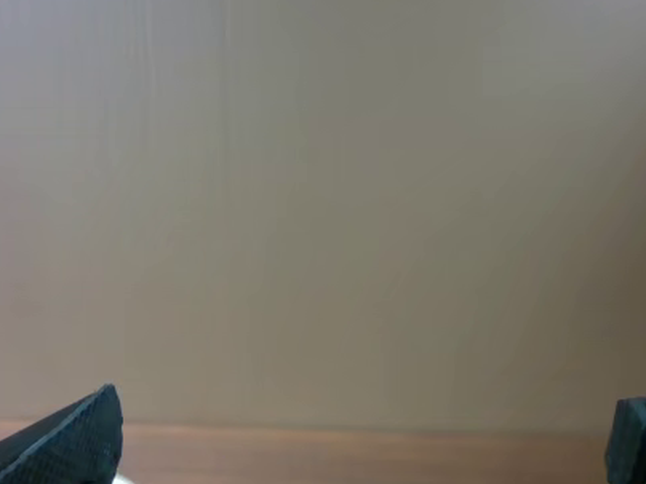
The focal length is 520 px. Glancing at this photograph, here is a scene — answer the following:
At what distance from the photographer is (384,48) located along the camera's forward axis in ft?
1.815

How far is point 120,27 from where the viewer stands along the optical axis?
60.1cm

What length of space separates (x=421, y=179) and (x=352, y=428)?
0.331 m

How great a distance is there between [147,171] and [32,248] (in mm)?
190

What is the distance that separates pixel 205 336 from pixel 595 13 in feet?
1.914

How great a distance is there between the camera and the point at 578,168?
54.5 cm

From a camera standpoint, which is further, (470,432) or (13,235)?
(13,235)

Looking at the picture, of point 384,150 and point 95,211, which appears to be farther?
point 95,211

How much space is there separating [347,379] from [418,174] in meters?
0.270

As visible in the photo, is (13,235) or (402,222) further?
(13,235)

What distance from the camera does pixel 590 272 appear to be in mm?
569

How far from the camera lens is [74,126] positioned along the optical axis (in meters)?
0.640

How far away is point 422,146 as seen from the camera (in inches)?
22.45

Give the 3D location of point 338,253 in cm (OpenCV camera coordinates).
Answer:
(2.0, 1.3, 61.8)

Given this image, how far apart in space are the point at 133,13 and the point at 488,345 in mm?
561

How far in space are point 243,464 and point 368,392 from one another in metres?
0.168

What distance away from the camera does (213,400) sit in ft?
2.279

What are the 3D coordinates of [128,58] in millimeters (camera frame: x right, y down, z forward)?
(-220, -210, 608)

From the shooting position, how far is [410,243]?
1.966ft

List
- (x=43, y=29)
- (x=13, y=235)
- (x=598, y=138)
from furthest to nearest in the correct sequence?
(x=13, y=235)
(x=43, y=29)
(x=598, y=138)

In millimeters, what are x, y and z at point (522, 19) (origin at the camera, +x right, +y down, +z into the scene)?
(209, -234, 520)

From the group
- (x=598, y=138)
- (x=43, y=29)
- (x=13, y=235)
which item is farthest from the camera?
(x=13, y=235)

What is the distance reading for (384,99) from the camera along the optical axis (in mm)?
566
